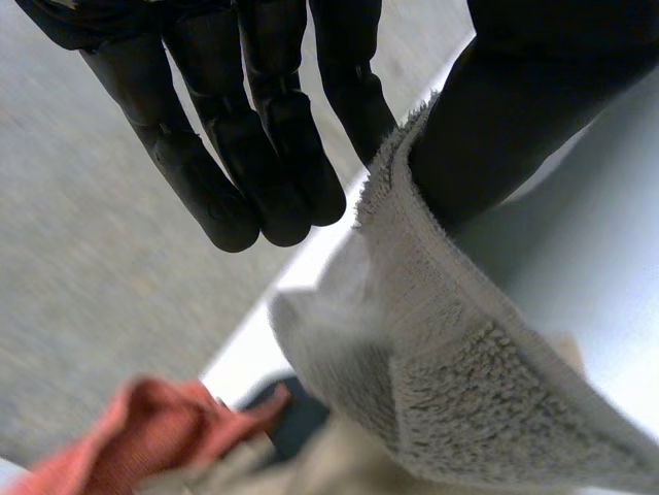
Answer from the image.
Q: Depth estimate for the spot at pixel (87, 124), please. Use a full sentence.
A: The range from the camera to the spot at pixel (87, 124) is 50.6 cm.
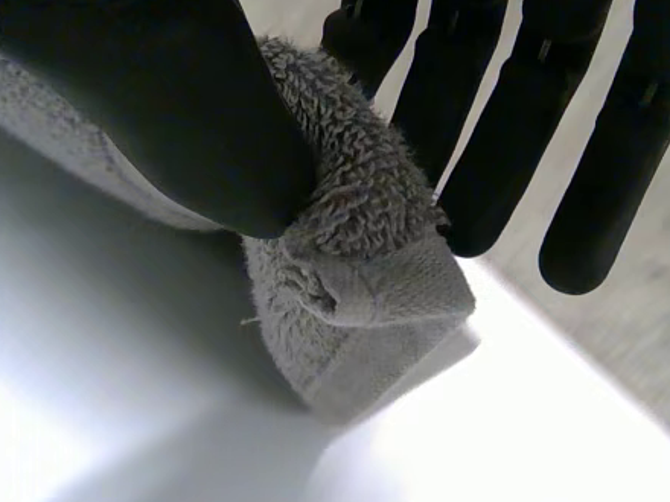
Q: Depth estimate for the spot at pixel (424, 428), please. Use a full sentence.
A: The range from the camera to the spot at pixel (424, 428) is 31.1 cm.
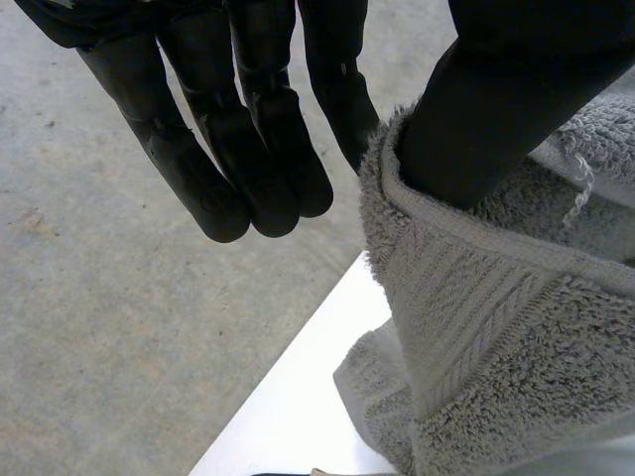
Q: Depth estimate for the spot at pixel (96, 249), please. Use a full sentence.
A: The range from the camera to the spot at pixel (96, 249) is 57.0 cm.
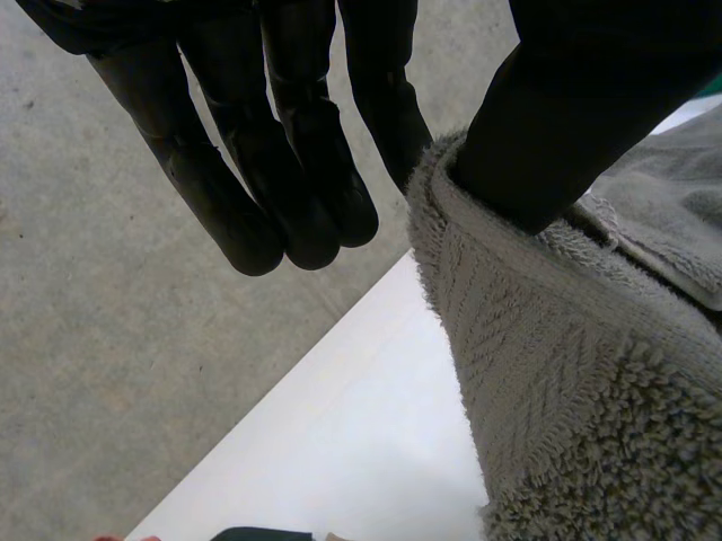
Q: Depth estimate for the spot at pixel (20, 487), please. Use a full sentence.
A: The range from the camera to the spot at pixel (20, 487) is 54.3 cm.
